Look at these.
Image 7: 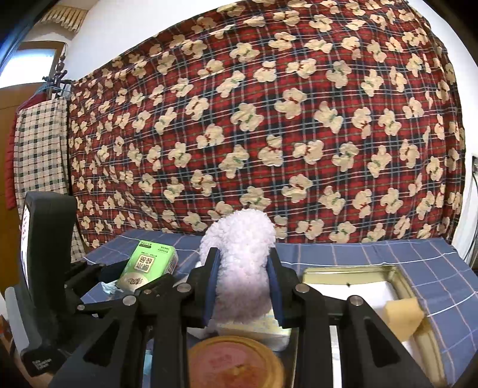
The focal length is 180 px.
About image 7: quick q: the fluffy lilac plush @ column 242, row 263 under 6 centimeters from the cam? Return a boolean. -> false
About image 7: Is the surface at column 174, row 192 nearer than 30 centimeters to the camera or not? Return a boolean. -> false
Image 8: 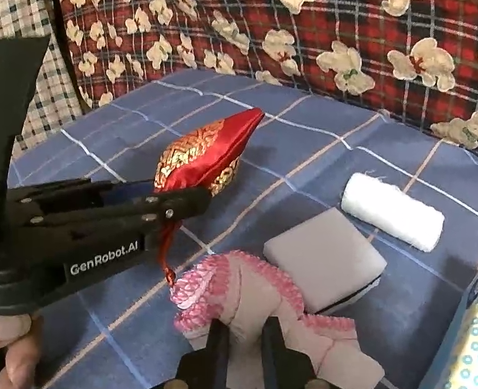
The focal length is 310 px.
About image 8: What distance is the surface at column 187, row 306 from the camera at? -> 12.0 centimeters or so.
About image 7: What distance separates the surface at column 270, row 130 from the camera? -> Close to 39.9 centimeters.
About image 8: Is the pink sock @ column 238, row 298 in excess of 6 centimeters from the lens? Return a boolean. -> true
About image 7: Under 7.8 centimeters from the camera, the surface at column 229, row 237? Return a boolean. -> false
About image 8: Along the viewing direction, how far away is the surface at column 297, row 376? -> About 7.7 centimeters from the camera.
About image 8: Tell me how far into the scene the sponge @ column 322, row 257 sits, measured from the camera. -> Close to 17.2 centimeters.
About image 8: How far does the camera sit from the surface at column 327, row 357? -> Roughly 10.3 centimeters.
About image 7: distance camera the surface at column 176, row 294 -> It's 7.1 centimeters away.
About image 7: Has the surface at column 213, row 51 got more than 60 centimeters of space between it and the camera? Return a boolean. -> false
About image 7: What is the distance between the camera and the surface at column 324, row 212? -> Roughly 44.6 centimeters.
